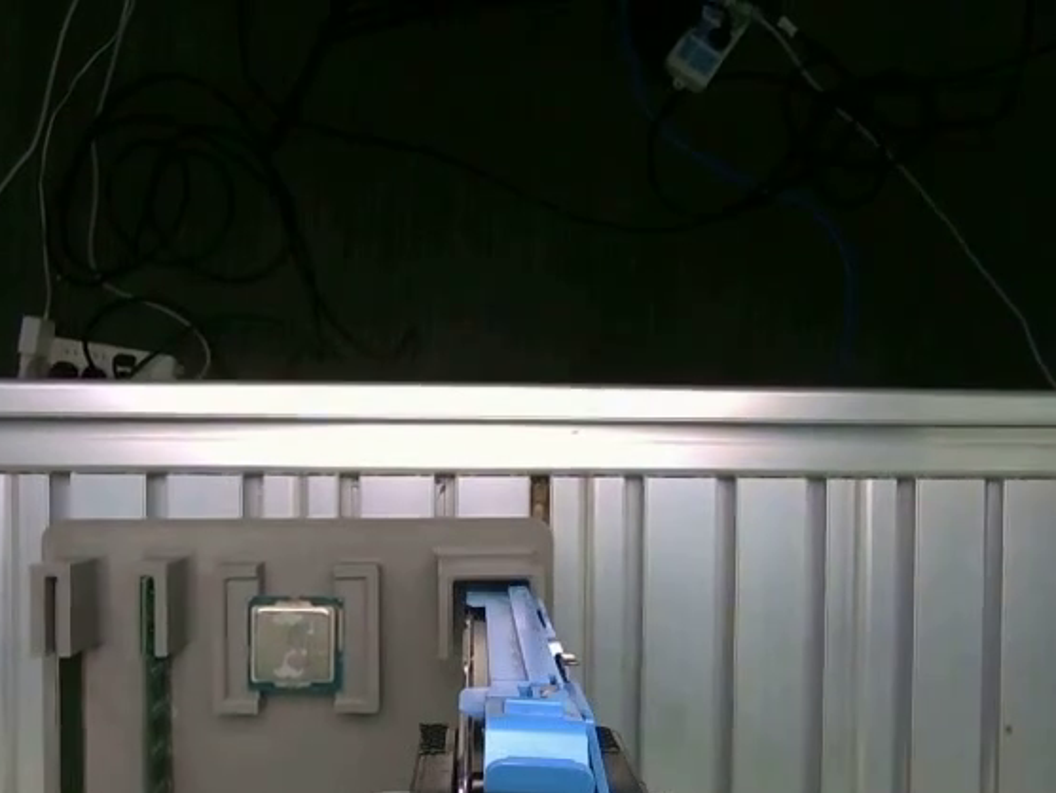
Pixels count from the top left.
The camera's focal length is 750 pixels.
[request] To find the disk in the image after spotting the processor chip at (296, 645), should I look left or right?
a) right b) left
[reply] a
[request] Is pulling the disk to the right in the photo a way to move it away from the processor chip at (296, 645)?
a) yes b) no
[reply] a
